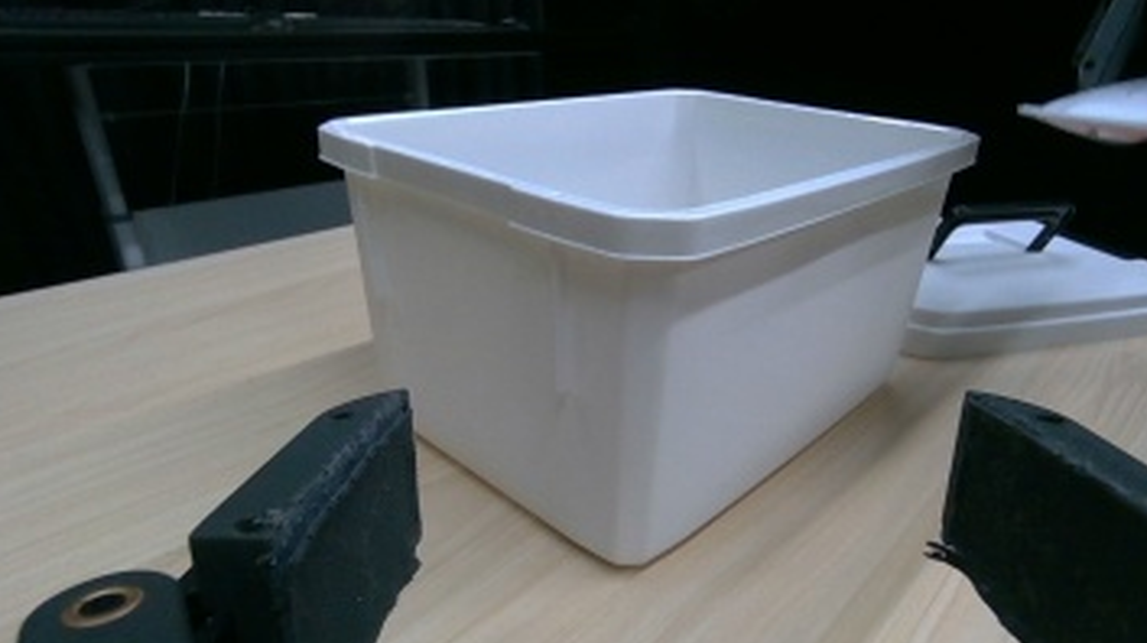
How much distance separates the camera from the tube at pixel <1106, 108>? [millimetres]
About 230 millimetres from the camera.
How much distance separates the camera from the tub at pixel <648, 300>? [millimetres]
About 196 millimetres from the camera.
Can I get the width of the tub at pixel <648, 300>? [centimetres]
24.7 centimetres, roughly.
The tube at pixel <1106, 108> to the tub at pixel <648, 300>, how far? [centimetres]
Best guess: 16.9 centimetres.
